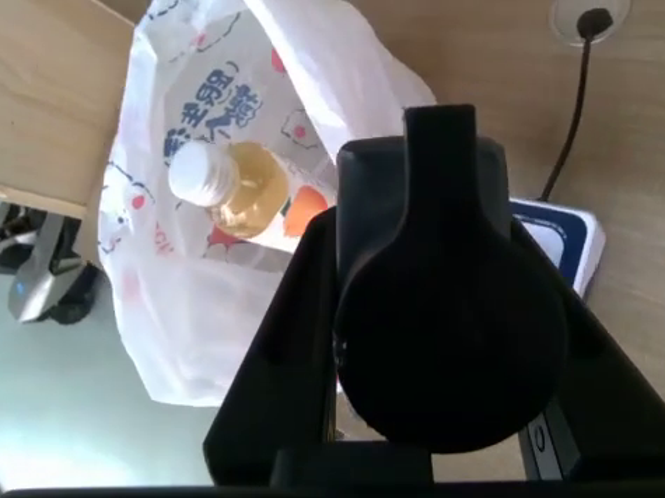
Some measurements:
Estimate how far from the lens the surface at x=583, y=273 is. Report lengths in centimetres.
roughly 25 cm
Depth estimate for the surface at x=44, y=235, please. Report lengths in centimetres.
roughly 168 cm
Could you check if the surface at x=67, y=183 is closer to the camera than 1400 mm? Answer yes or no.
yes
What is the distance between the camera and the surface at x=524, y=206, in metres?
roughly 0.28 m
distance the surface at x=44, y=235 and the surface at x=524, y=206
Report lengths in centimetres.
roughly 180 cm
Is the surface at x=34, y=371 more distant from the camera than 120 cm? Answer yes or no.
yes
